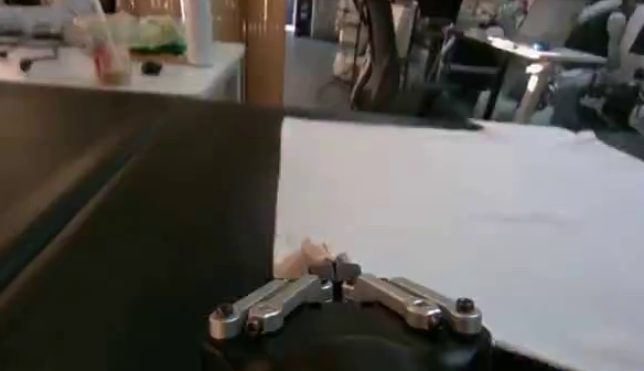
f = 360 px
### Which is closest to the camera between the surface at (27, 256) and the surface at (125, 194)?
The surface at (27, 256).

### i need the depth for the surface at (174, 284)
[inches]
11.6 in.

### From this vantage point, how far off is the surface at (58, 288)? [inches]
11.0 in.

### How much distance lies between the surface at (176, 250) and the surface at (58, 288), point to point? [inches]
3.6 in.

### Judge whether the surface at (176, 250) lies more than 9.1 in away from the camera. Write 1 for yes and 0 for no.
1

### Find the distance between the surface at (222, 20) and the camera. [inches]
86.4 in.

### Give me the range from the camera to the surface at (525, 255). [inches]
14.1 in.

